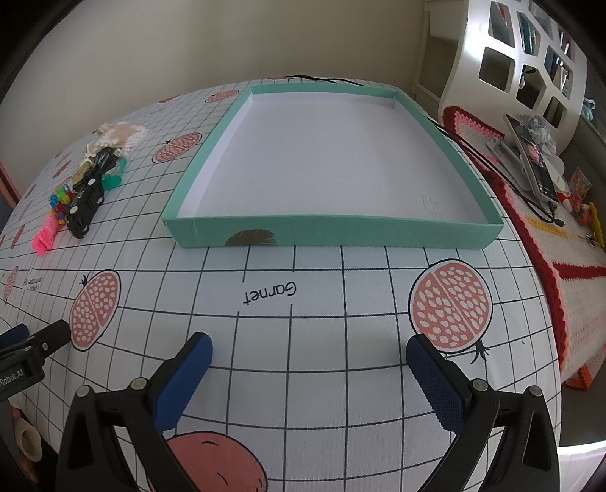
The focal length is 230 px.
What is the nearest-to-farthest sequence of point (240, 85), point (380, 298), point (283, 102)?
point (380, 298) → point (283, 102) → point (240, 85)

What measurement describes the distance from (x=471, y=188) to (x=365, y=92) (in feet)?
0.825

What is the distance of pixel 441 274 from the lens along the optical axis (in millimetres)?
135

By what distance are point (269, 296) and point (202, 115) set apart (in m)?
0.333

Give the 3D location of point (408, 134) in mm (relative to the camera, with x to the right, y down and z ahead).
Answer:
(126, -164, 235)

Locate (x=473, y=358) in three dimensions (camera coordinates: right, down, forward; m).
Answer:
(0.099, 0.055, 0.105)

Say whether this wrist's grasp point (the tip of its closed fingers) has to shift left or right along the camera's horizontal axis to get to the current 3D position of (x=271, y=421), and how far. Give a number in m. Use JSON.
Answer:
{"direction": "left", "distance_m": 0.018}

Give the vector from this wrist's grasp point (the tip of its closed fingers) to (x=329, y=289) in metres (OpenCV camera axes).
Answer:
(0.012, -0.024, 0.001)

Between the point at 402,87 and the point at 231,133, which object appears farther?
the point at 402,87

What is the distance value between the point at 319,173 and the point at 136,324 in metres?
0.178

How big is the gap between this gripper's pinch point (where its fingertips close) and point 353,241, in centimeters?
6.0

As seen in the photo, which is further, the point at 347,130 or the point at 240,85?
the point at 240,85

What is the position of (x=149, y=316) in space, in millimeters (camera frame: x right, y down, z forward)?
(-99, 31, 120)

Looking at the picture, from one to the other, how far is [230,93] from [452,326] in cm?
50.0

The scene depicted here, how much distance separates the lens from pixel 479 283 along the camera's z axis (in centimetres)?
13.1

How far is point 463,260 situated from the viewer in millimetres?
141

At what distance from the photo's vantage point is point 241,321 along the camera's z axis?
12.0 cm

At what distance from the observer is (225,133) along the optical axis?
0.207 metres

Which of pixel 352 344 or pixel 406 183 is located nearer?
pixel 352 344

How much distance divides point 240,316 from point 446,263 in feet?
0.447

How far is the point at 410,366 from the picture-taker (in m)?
0.102

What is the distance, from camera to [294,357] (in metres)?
0.111

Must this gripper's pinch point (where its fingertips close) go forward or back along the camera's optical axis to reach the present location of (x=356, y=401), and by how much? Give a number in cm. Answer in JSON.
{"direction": "back", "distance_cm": 3.1}

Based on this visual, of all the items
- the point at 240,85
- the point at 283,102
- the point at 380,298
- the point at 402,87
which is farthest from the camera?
the point at 402,87

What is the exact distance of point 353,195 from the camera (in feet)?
0.553

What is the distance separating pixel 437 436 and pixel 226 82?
0.752 m

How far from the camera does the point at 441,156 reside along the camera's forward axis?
0.620ft
